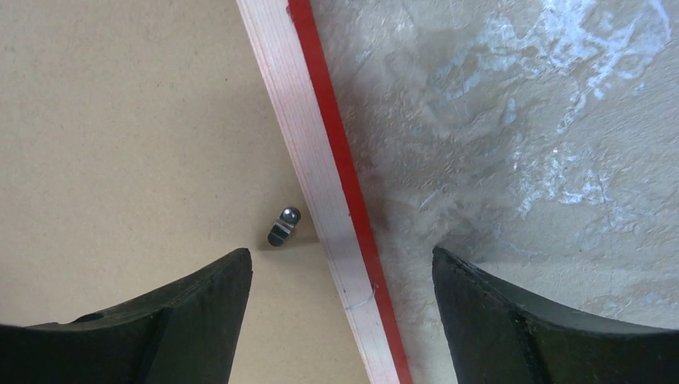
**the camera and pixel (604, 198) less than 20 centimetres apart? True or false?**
True.

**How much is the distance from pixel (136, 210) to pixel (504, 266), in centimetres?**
About 18.0 centimetres, straight-line.

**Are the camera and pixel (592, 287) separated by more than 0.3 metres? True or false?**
False.

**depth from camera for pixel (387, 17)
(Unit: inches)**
The camera is 4.4 inches from pixel (387, 17).

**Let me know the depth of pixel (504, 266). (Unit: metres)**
That's 0.147 metres.

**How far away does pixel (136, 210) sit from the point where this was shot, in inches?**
That's 7.0 inches.

